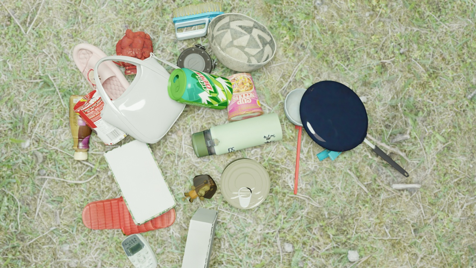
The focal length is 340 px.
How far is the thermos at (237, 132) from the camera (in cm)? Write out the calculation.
Opposite edges: (192, 146), (280, 124)
Actual span across the line of sight ≈ 23.7 cm
Span in the image = √((280 − 192)² + (146 − 124)²) = 91 px
Depth = focal length × actual span / span in the image = 340 × 23.7 / 91 = 88.5 cm
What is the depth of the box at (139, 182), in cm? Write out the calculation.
Opposite edges: (122, 144), (157, 216)
Actual span across the line of sight ≈ 20.3 cm
Span in the image = √((157 − 122)² + (216 − 144)²) = 80 px
Depth = focal length × actual span / span in the image = 340 × 20.3 / 80 = 86.3 cm
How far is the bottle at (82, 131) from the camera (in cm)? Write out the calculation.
Opposite edges: (75, 95), (84, 160)
Actual span across the line of sight ≈ 17.0 cm
Span in the image = √((84 − 75)² + (160 − 95)²) = 66 px
Depth = focal length × actual span / span in the image = 340 × 17.0 / 66 = 87.6 cm
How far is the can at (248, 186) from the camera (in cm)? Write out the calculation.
Opposite edges: (245, 158), (245, 209)
Actual span across the line of sight ≈ 13.4 cm
Span in the image = 209 − 158 = 51 px
Depth = focal length × actual span / span in the image = 340 × 13.4 / 51 = 89.3 cm
